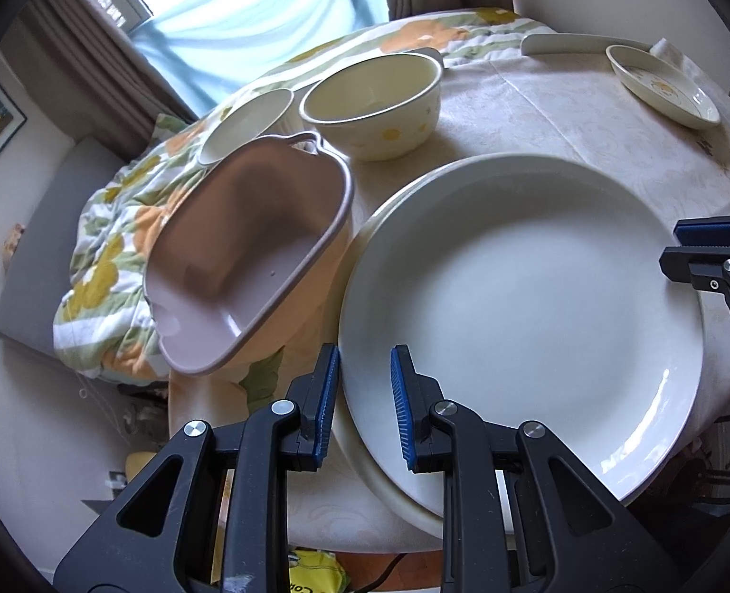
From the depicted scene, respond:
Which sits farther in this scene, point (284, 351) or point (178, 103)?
point (178, 103)

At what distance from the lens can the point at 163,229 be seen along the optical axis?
18.3 centimetres

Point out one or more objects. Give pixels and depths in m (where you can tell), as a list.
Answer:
- matt pink plastic tub (243, 255): 0.223 m
- quilt (110, 255)

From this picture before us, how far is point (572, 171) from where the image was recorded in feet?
0.39

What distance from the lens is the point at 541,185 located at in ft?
0.43

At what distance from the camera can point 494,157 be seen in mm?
136

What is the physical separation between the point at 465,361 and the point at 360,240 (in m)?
0.08

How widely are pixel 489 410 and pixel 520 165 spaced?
128mm

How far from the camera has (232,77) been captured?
3.360 feet

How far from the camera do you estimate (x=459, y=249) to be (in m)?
0.15

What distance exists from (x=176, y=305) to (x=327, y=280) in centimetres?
12.3

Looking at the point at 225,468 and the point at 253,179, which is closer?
the point at 225,468

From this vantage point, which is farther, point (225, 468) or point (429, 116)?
point (429, 116)

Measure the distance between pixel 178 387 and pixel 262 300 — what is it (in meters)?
0.10

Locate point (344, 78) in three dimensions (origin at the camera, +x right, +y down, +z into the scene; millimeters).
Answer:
(-18, -191, 205)

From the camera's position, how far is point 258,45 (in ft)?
3.01

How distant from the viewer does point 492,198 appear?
5.59 inches

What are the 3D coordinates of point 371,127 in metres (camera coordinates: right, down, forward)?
(0.004, -0.107, 0.165)
